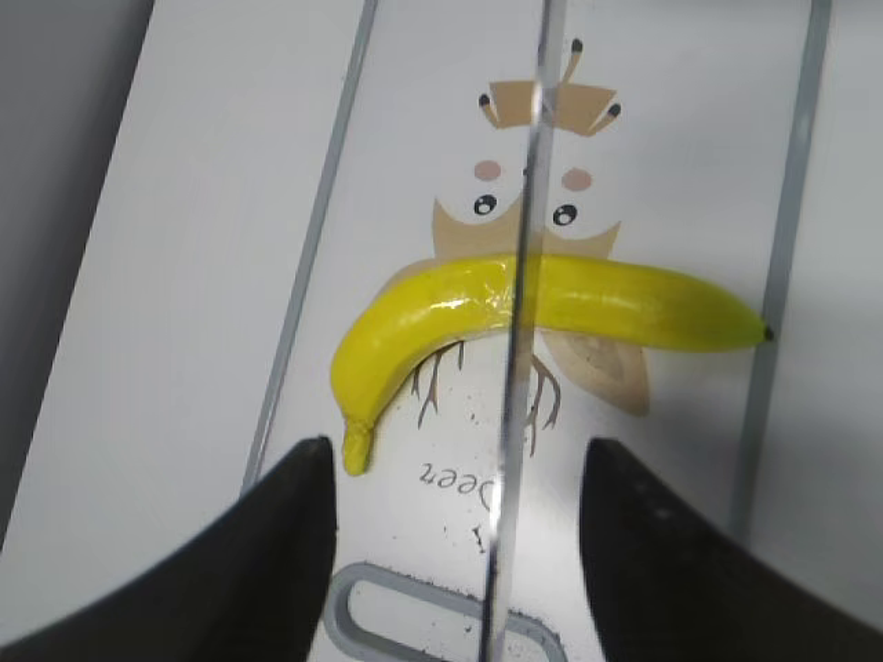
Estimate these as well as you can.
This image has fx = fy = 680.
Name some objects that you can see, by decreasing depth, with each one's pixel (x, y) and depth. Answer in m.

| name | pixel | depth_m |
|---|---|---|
| white cutting board | [690, 171] | 0.278 |
| yellow banana | [431, 309] | 0.273 |

